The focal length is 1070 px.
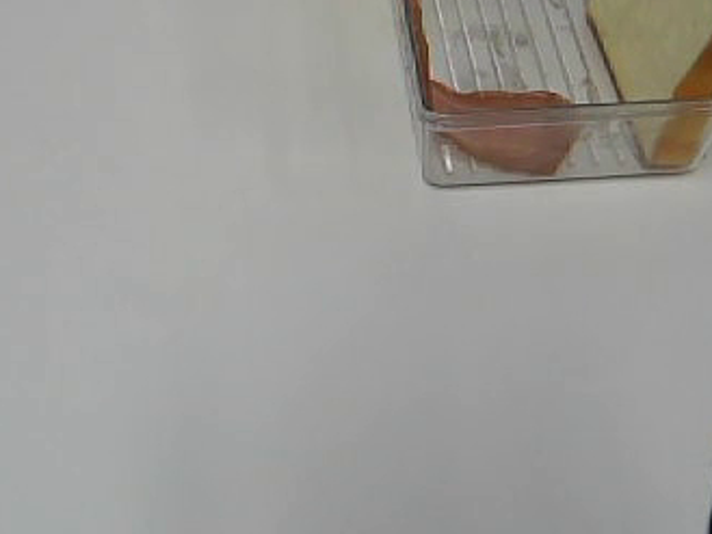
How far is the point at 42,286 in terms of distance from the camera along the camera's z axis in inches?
17.21

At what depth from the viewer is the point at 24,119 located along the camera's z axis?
1.625 feet

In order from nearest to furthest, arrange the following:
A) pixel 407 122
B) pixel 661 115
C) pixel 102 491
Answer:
1. pixel 102 491
2. pixel 661 115
3. pixel 407 122

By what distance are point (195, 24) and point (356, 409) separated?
0.237 meters

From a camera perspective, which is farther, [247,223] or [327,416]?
[247,223]

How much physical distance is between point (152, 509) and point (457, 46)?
27.9 centimetres

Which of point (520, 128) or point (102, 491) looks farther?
point (520, 128)

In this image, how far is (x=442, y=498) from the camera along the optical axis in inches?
15.27

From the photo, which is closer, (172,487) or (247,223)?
(172,487)

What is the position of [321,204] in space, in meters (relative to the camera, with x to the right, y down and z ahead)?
(-0.015, -0.028, 0.470)

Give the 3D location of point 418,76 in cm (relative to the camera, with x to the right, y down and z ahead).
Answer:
(2.8, -8.4, 47.1)

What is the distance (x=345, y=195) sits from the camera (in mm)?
473

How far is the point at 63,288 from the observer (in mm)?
437

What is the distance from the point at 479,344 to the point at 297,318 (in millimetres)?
73

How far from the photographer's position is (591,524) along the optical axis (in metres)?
0.385

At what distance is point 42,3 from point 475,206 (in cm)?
25.5

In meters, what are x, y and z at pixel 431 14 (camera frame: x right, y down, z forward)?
(0.039, -0.131, 0.551)

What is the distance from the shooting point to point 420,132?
1.606 feet

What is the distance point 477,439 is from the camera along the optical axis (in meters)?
0.403

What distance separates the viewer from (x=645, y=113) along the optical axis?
0.452 metres

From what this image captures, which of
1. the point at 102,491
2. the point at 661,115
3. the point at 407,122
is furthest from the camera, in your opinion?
the point at 407,122

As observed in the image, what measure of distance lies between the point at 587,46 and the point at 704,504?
0.243m

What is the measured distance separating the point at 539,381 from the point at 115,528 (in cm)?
16.8
